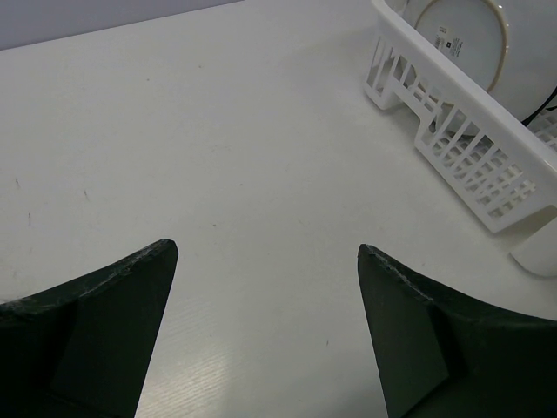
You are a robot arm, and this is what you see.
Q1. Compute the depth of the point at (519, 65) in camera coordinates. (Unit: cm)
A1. ~34.3 centimetres

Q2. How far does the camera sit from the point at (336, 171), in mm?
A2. ~446 millimetres

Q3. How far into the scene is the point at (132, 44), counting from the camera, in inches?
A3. ~21.3 inches

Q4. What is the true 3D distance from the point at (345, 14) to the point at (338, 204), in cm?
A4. ~40.7 centimetres

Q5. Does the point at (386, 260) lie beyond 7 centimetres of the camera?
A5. yes

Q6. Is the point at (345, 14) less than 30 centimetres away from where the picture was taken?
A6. no

